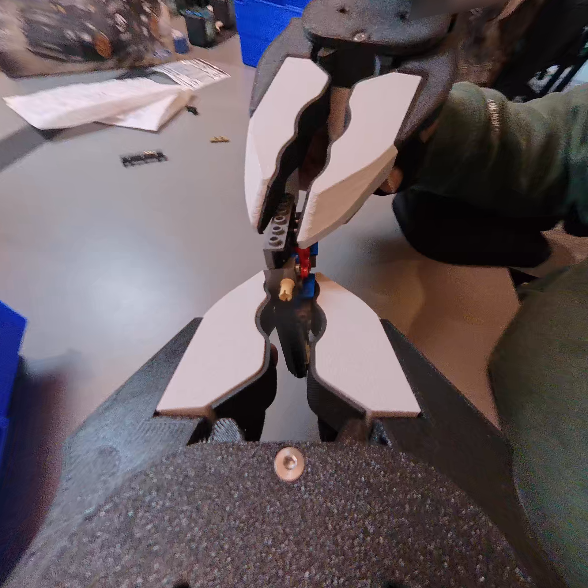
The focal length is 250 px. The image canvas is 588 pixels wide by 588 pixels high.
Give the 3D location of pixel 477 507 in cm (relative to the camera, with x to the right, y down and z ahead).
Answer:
(3.3, 3.8, 4.4)

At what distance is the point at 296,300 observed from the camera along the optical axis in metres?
0.11

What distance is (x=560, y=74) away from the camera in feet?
7.80

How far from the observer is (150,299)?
0.20 meters

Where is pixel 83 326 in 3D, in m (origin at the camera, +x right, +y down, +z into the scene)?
(-0.159, 0.024, 0.186)

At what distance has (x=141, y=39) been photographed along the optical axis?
1.407ft

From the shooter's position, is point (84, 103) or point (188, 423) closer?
point (188, 423)

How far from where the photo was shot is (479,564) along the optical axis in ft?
0.12

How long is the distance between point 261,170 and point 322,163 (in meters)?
0.08

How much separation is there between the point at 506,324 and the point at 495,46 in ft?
2.74

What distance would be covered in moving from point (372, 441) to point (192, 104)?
1.698 ft

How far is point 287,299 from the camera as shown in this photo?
0.326ft

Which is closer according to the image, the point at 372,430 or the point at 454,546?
the point at 454,546

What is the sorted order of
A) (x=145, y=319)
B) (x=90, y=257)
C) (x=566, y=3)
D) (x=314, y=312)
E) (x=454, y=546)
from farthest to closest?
(x=566, y=3), (x=90, y=257), (x=145, y=319), (x=314, y=312), (x=454, y=546)

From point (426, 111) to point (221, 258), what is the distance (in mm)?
187

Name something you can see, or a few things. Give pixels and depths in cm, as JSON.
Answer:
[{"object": "grey table", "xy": [127, 254], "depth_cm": 22.6}, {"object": "silver screw", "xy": [288, 467], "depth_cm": 5.2}, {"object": "dark green sleeve", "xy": [496, 149], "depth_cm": 22.4}]

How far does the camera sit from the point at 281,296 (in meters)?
0.10

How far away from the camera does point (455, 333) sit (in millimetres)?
220
